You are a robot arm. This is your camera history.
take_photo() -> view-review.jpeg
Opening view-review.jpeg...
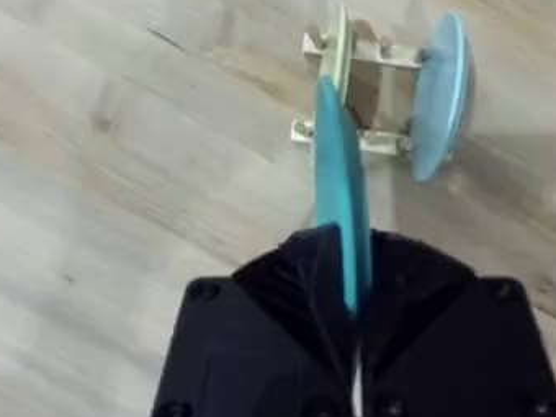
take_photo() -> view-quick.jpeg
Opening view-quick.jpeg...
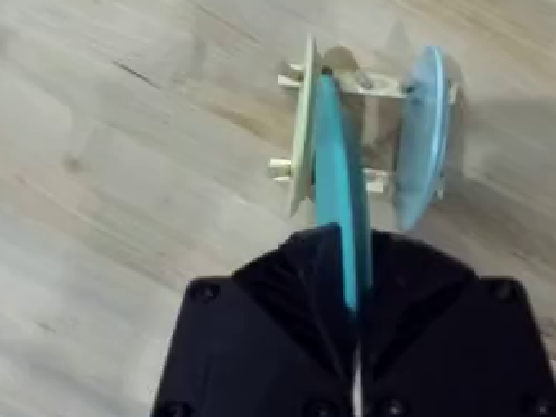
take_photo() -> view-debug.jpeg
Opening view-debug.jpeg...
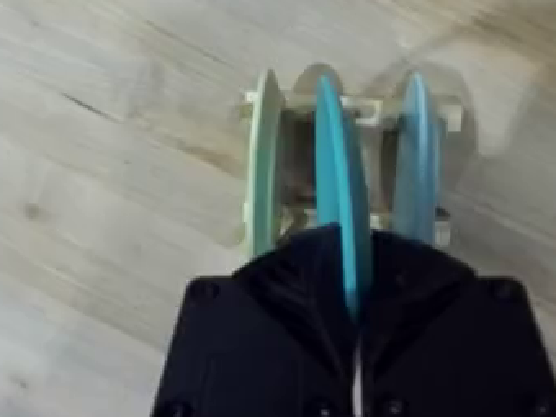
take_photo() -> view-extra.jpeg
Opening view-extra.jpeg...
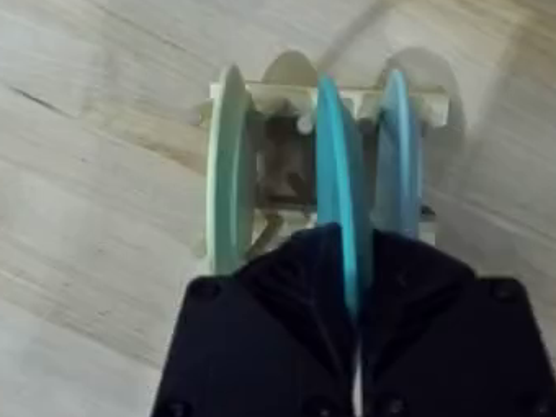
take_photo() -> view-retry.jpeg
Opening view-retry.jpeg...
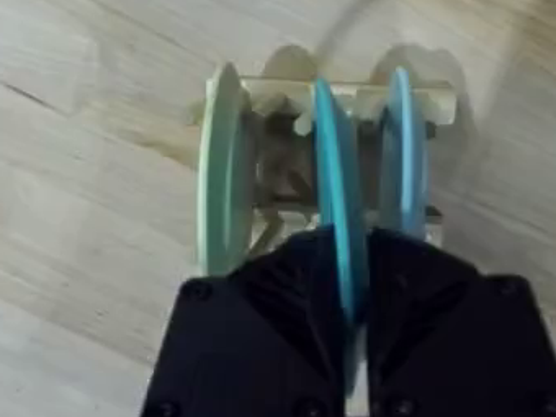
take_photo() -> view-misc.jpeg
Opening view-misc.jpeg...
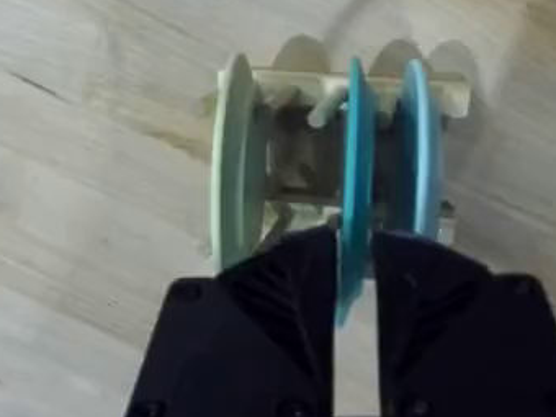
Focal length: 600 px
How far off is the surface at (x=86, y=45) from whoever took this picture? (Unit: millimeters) 337
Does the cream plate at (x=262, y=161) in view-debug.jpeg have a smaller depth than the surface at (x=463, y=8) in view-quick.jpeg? Yes.
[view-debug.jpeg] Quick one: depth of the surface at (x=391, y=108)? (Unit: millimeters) 337
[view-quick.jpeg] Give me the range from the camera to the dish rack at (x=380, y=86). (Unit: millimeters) 415
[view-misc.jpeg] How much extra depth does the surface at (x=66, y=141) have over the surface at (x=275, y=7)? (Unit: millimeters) 56
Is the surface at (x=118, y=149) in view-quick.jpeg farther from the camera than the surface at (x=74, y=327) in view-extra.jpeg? Yes.
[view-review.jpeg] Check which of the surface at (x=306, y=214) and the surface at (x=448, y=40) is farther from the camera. surface at (x=306, y=214)
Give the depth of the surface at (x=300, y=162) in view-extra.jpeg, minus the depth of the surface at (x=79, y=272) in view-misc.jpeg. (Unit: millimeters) -51
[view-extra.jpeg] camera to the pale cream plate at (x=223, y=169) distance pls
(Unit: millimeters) 231
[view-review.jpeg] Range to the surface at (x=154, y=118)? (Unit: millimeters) 495
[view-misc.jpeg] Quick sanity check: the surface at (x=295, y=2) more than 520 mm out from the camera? No.
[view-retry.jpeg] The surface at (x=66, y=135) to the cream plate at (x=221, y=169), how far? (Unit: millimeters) 171
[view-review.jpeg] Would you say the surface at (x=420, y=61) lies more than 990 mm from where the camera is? No.
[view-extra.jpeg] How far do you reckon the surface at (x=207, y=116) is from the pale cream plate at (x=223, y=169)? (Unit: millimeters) 111
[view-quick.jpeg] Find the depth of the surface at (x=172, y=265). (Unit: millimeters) 473
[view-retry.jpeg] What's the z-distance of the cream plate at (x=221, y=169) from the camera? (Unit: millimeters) 222
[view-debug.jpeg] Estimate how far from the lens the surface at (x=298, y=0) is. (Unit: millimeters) 351
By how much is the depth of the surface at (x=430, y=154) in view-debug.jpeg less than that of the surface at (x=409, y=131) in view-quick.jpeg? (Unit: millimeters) 142
